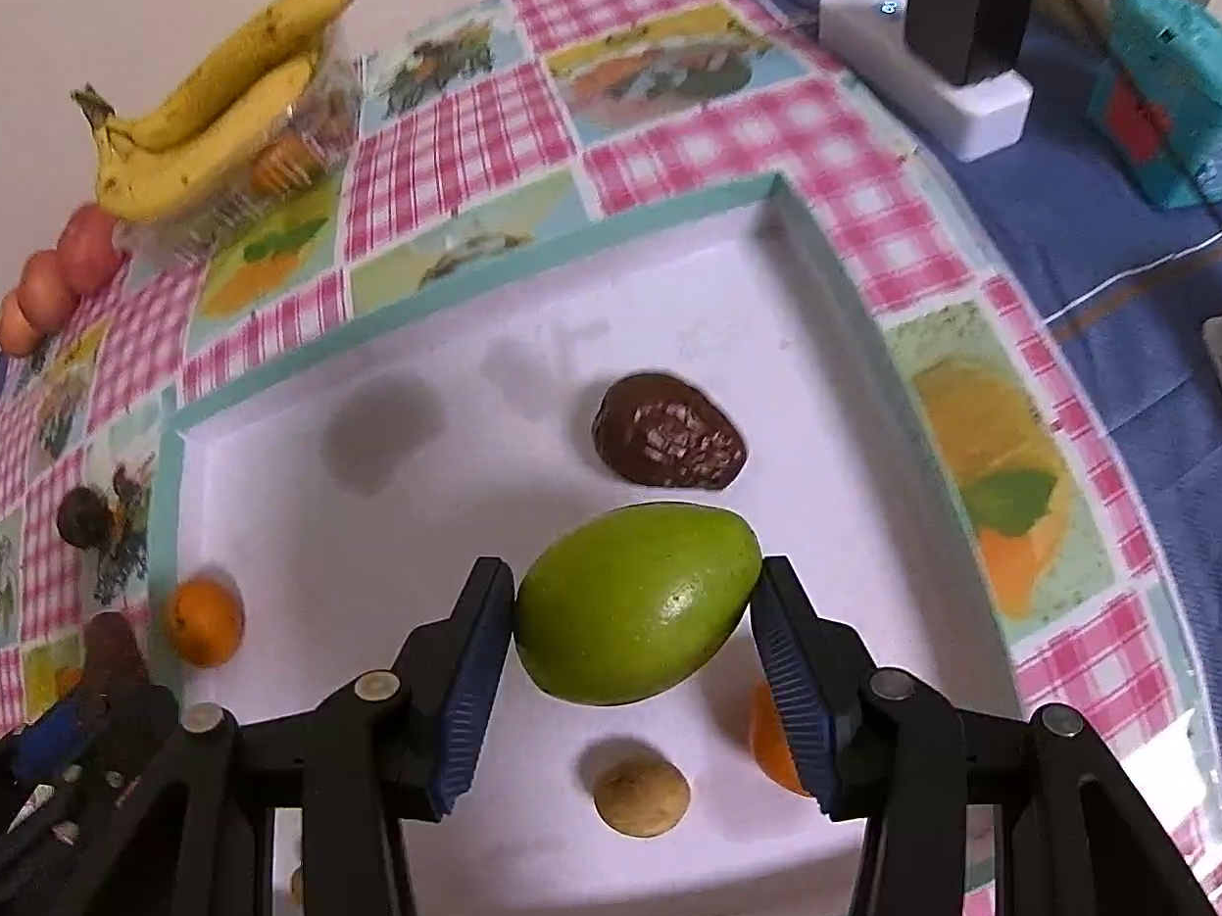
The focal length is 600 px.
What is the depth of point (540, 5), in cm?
33.5
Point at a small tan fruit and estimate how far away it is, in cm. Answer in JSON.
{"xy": [642, 798], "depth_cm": 13.5}
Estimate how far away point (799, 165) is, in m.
0.22
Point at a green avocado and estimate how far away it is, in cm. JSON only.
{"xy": [640, 602], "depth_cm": 9.8}
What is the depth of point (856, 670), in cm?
7.6
